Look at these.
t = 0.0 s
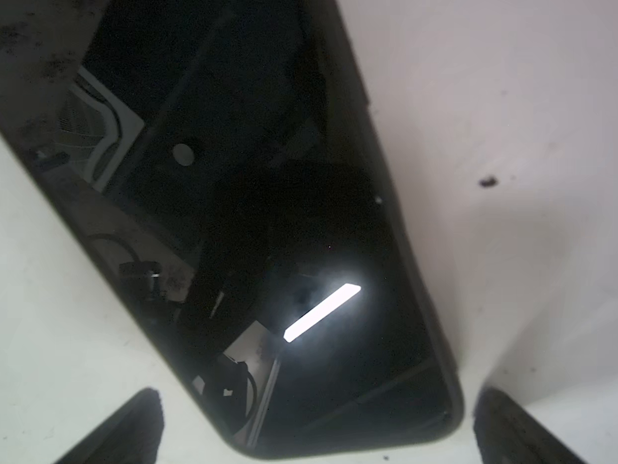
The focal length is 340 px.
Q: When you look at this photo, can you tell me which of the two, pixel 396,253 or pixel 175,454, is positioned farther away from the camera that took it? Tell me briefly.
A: Pixel 175,454 is more distant.
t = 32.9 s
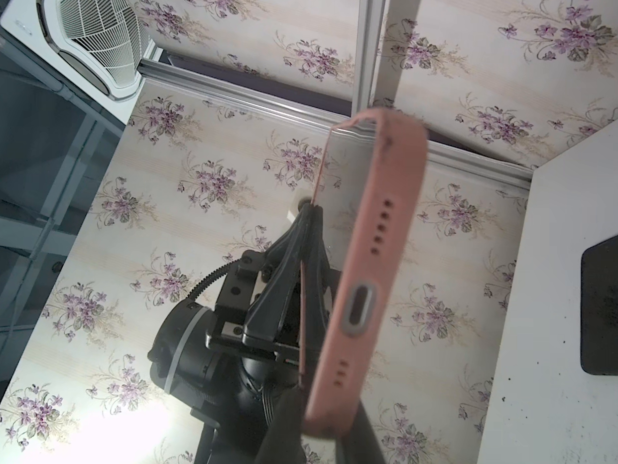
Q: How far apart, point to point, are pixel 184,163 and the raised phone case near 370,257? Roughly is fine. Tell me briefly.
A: ~82 cm
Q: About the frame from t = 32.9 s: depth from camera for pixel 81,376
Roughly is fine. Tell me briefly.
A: Maybe 74 cm.
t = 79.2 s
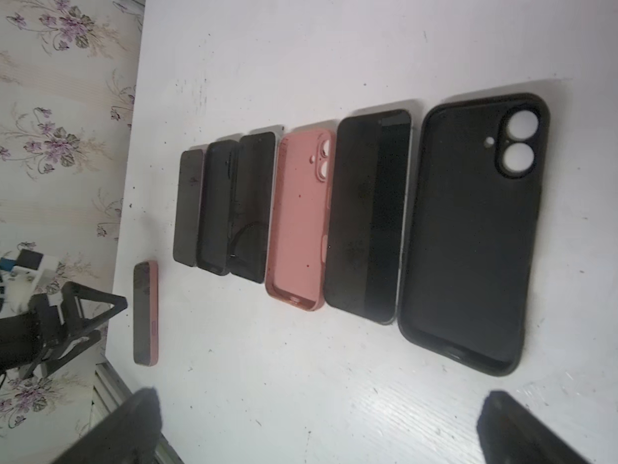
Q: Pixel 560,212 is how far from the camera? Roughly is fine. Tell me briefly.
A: Pixel 560,212 sits about 18 cm away.
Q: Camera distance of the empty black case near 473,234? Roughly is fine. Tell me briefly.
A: Somewhere near 21 cm.
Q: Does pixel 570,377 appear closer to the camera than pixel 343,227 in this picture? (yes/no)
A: yes
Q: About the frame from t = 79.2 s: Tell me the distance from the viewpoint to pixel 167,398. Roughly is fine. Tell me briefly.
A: The camera is 49 cm from pixel 167,398.
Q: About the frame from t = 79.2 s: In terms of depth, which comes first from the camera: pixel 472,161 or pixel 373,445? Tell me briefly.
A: Pixel 472,161 is the nearer one.
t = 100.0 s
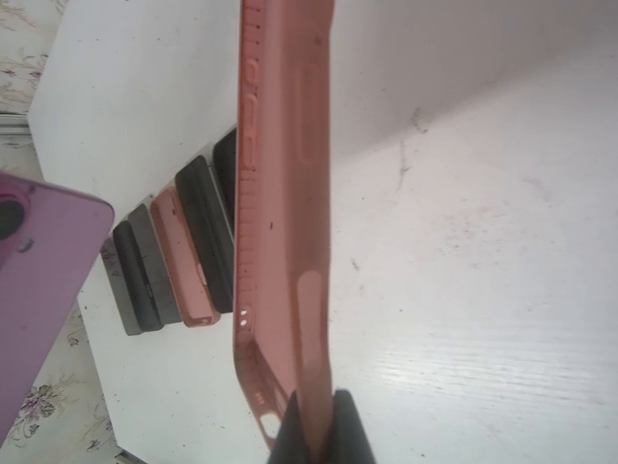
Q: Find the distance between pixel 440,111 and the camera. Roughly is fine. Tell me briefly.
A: It's 18 cm away.
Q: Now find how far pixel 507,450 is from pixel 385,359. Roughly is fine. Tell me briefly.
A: About 8 cm.
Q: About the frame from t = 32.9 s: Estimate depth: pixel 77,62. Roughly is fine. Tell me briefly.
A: Maybe 191 cm.
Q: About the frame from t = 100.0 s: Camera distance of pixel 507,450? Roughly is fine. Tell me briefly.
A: It's 20 cm away.
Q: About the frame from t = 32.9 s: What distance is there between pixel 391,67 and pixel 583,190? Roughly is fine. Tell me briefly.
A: Estimated: 38 cm.
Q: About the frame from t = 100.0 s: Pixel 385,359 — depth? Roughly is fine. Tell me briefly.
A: Its depth is about 24 cm.
